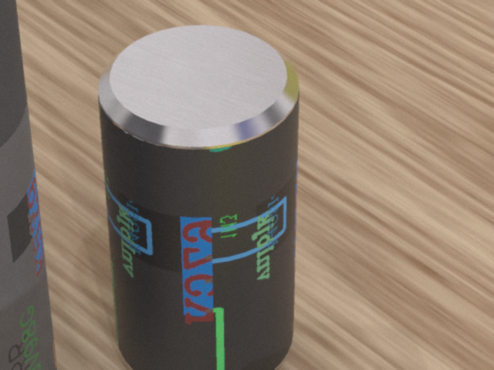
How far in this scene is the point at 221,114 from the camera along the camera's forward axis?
0.505 meters

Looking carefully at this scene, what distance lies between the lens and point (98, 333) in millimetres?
602

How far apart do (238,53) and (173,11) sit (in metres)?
0.245

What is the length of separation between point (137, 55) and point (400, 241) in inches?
6.41

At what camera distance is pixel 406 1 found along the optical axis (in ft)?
2.547

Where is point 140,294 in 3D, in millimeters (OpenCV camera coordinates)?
(-37, 38, 550)

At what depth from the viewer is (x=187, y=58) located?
529 millimetres

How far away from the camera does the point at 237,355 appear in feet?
1.843

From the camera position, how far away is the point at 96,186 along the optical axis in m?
0.669

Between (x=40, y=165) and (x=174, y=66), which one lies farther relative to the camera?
(x=40, y=165)

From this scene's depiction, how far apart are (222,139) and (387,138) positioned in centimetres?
20.6

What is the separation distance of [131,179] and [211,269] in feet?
0.137

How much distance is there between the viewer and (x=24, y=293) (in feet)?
1.594

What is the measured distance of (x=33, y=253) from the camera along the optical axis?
1.594 ft

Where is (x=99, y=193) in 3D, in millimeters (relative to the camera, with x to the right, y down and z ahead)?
(-61, 4, 665)

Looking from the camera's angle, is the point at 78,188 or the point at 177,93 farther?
the point at 78,188

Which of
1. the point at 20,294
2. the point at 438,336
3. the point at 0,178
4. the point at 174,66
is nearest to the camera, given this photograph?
the point at 0,178

